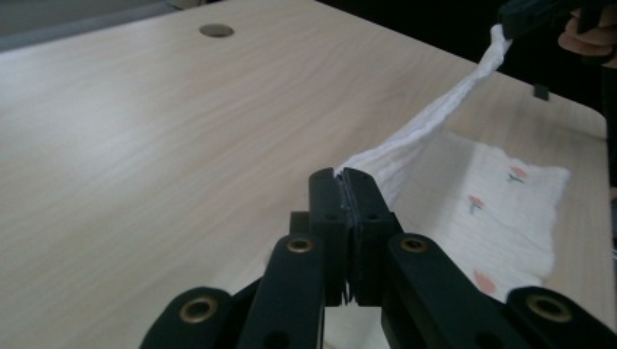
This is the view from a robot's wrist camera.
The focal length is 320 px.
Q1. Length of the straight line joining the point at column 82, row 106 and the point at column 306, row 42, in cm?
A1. About 30.3 cm apart.

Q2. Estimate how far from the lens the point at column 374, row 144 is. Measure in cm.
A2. It's 32.4 cm away.

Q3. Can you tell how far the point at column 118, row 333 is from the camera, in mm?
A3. Maybe 174 mm.

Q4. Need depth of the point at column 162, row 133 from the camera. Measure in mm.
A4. Somewhere near 290 mm.

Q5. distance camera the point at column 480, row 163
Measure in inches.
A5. Depth: 12.9 in.

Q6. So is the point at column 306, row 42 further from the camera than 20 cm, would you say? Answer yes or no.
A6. Yes

